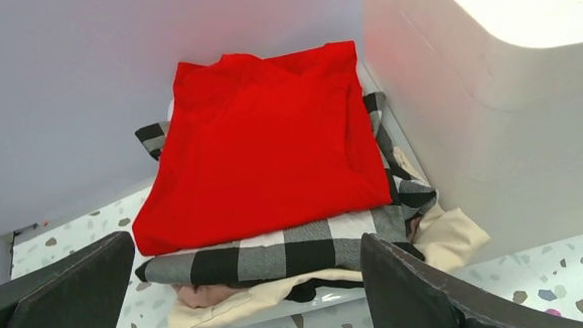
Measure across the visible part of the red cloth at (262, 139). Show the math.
True size ≈ 23.7 cm
Edges: (161, 161), (368, 118)
Size in pixels = √((368 − 161)² + (161 − 118)²) = 211 px
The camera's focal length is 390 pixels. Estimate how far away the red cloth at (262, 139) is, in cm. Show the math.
Depth = focal length × true size ÷ size in pixels = 390 × 23.7 ÷ 211 = 43.8 cm
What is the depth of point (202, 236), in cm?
35.3
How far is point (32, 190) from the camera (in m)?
0.584
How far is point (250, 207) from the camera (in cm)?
36.0
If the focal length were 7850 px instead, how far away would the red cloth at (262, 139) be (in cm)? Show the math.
Depth = focal length × true size ÷ size in pixels = 7850 × 23.7 ÷ 211 = 881.7 cm
